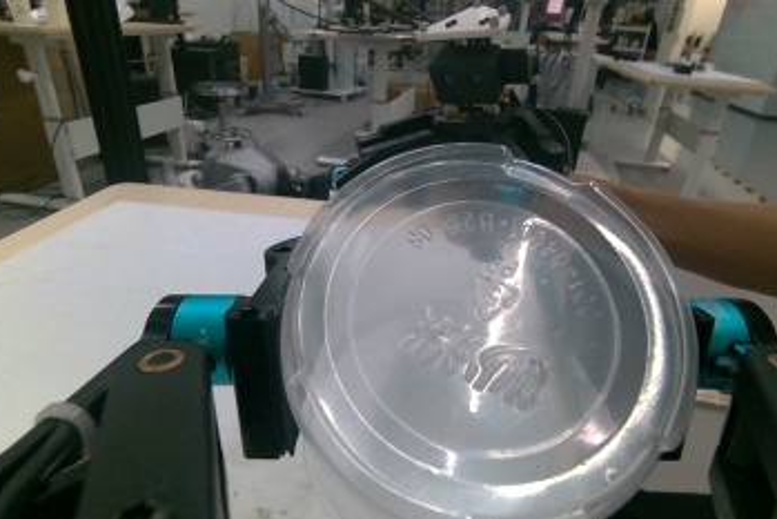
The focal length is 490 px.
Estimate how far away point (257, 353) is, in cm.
8.1
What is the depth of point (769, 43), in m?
4.242
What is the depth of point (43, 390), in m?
0.316
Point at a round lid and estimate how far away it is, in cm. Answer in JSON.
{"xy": [490, 353], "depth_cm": 8.5}
